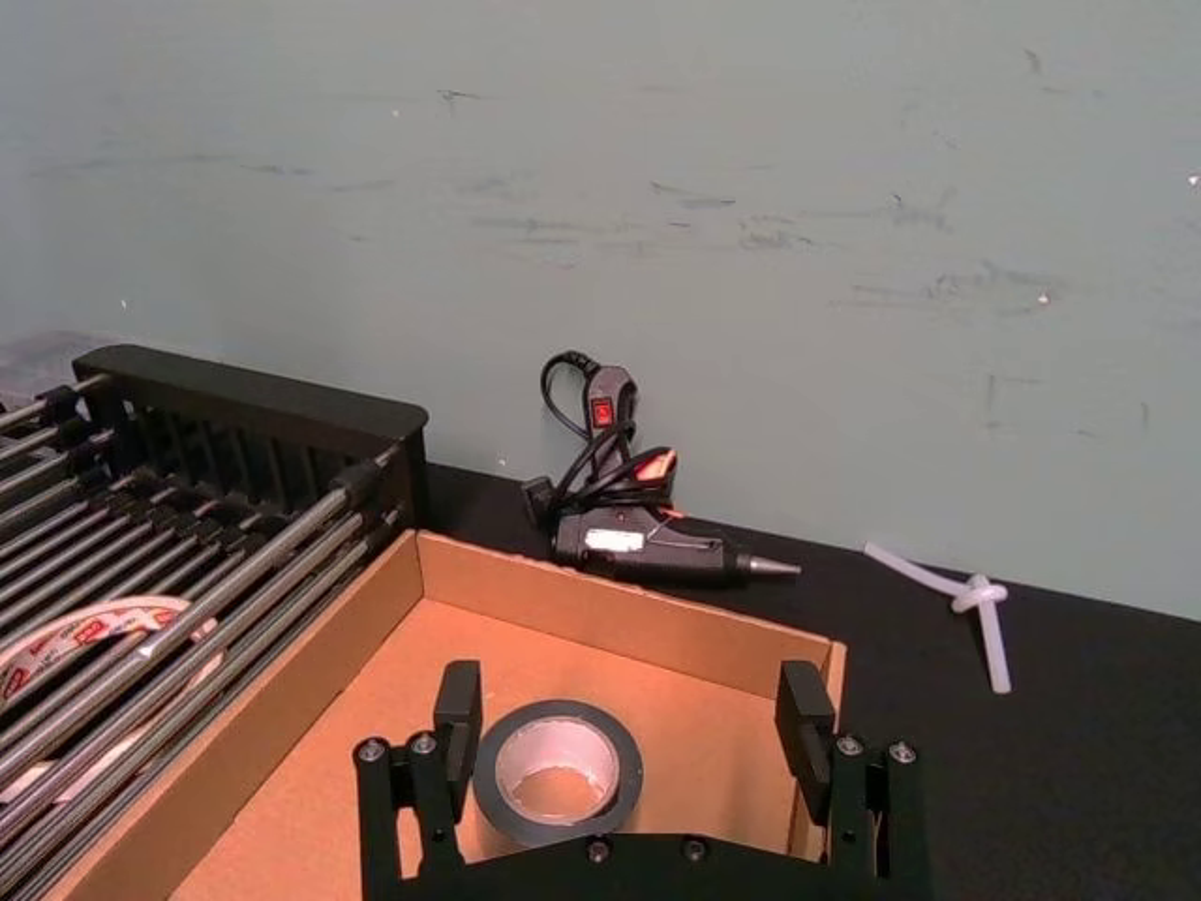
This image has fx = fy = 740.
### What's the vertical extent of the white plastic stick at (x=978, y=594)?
2.2cm

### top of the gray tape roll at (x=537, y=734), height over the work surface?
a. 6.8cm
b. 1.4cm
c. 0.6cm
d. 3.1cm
d

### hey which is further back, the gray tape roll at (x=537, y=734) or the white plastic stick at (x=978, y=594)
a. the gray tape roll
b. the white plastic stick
b

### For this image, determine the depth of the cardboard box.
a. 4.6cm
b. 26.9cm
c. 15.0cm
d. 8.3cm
b

